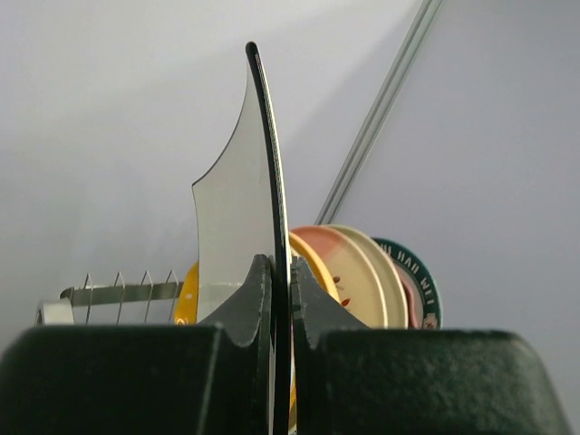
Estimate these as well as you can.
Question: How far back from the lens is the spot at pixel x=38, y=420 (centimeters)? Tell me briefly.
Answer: About 2.9 centimeters from the camera.

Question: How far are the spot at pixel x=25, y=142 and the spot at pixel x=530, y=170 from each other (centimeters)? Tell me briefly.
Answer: Roughly 77.6 centimeters in a straight line.

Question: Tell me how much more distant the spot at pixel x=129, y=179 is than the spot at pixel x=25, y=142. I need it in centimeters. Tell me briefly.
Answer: Something like 11.0 centimeters.

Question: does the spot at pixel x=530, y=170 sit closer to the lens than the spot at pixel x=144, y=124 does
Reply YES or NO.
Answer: NO

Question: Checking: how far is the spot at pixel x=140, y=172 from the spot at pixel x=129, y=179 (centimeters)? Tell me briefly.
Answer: Around 2.1 centimeters, point to point.

